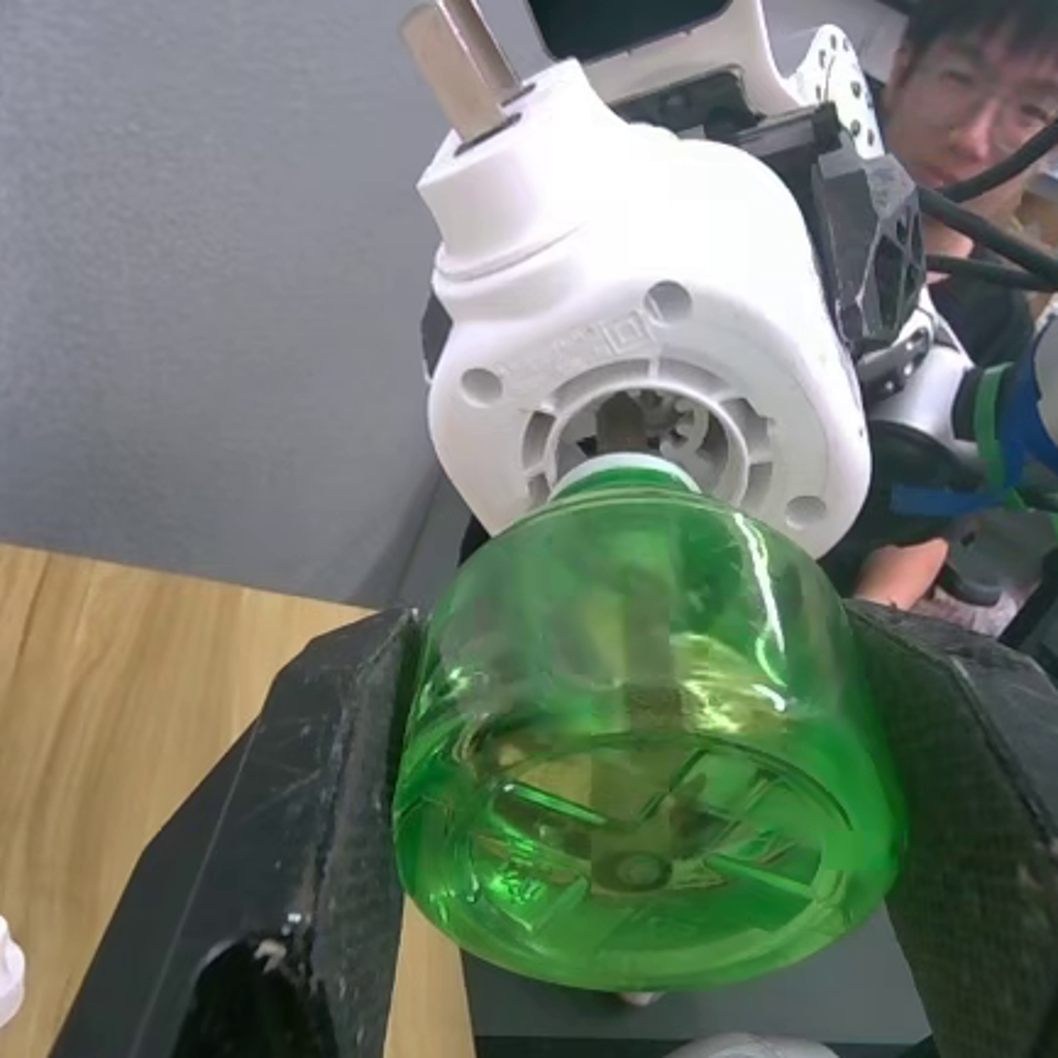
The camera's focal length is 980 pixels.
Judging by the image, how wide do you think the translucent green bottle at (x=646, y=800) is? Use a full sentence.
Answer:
Measured across, the translucent green bottle at (x=646, y=800) comes to 4.2 centimeters.
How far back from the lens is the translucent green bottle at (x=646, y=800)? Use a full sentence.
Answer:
The distance from the camera to the translucent green bottle at (x=646, y=800) is 8.0 centimeters.
